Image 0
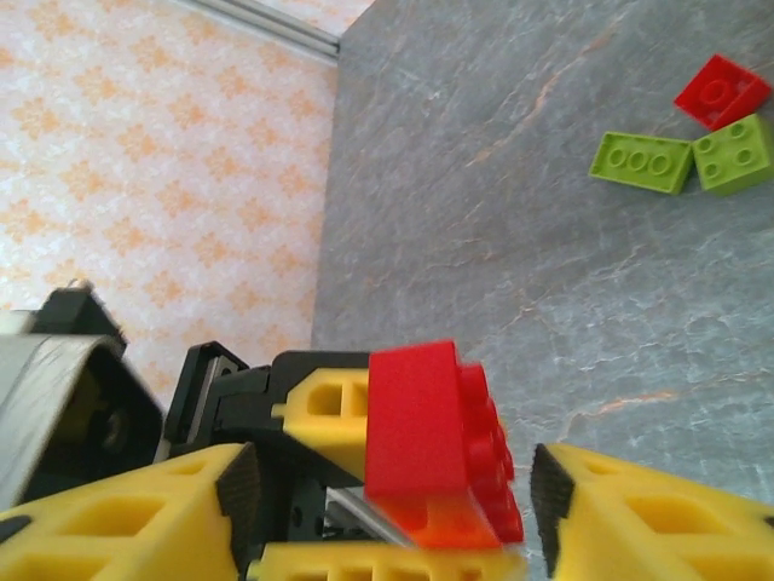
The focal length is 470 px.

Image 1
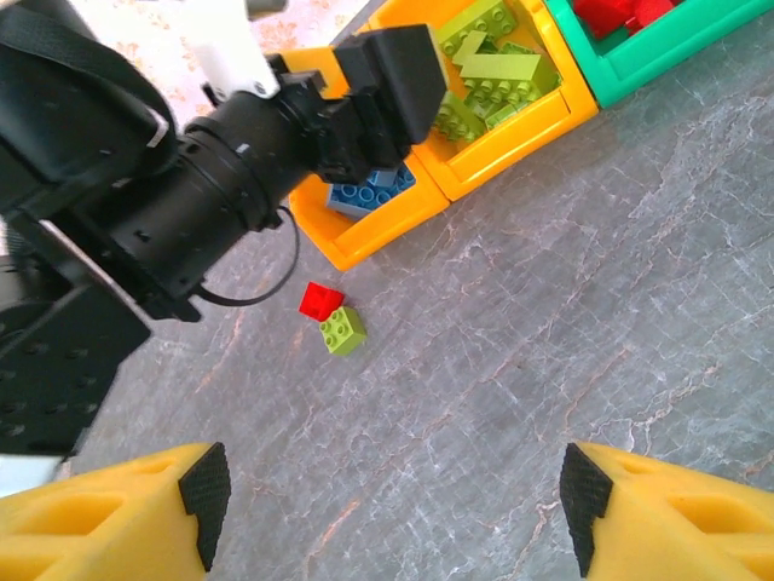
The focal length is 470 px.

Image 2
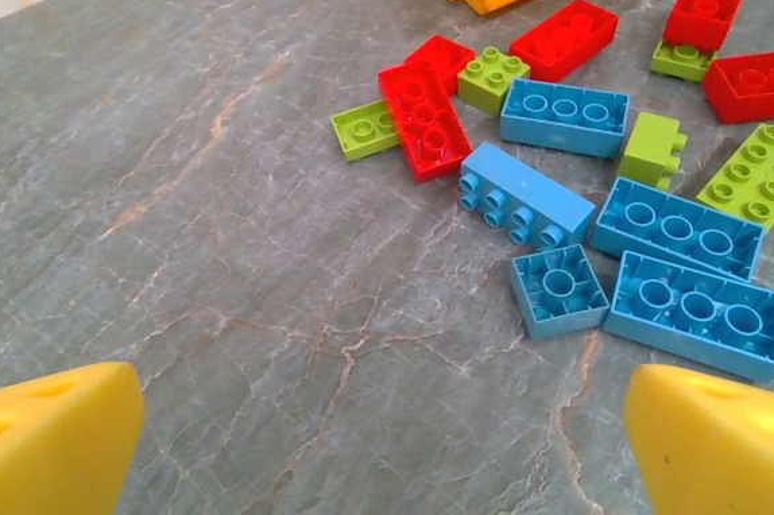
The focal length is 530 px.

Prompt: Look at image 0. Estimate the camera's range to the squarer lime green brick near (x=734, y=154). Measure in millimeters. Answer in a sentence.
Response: The squarer lime green brick near (x=734, y=154) appears at a camera distance of 252 mm.

